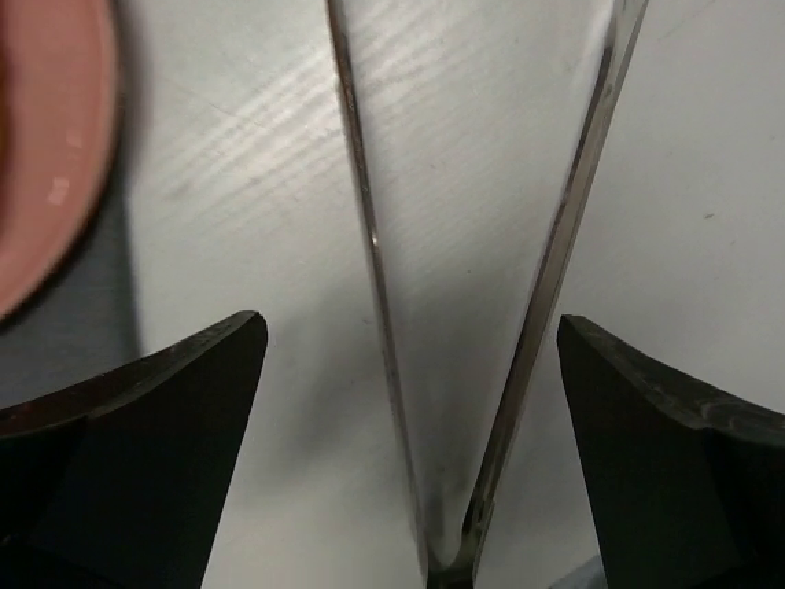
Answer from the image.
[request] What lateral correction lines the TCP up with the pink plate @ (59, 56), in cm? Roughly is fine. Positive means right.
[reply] -11
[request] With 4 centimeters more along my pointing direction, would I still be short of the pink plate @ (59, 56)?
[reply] Yes
